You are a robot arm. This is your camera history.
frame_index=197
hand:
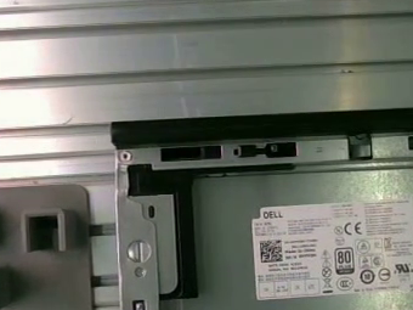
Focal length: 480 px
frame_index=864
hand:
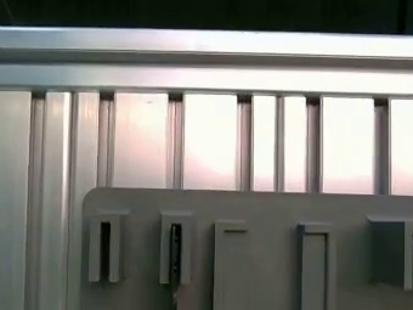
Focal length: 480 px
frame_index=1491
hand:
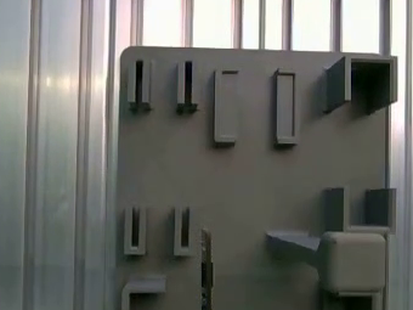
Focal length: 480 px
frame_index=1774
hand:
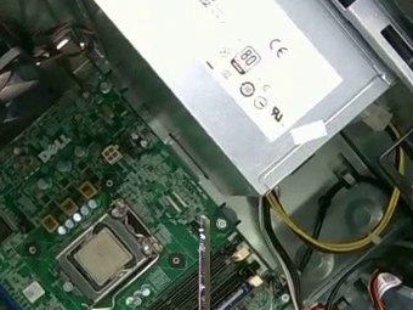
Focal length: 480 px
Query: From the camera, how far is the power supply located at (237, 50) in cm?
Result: ~22.1 cm.
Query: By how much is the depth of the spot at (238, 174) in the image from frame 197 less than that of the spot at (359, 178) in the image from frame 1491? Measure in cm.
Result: 15.6 cm.
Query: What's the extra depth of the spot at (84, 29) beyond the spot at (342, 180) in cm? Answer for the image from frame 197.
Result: ~16.1 cm.
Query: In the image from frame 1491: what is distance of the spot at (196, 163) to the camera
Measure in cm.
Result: ~37.1 cm.
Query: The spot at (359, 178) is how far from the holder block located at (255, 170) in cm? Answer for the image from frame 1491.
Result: ~8.2 cm.
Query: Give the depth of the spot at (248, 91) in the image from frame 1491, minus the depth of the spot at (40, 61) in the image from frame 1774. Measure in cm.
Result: 10.9 cm.
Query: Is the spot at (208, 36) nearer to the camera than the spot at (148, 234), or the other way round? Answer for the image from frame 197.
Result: The spot at (148, 234).
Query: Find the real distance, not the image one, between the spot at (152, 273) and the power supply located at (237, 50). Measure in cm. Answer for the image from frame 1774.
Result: ~19.1 cm.
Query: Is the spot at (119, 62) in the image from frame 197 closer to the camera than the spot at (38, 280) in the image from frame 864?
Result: No.
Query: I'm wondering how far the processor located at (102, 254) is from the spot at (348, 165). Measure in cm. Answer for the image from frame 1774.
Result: ~19.7 cm.
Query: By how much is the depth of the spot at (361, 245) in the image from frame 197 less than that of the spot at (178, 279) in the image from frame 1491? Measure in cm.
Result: 13.6 cm.
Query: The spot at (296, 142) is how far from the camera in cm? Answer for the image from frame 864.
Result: ~28.3 cm.
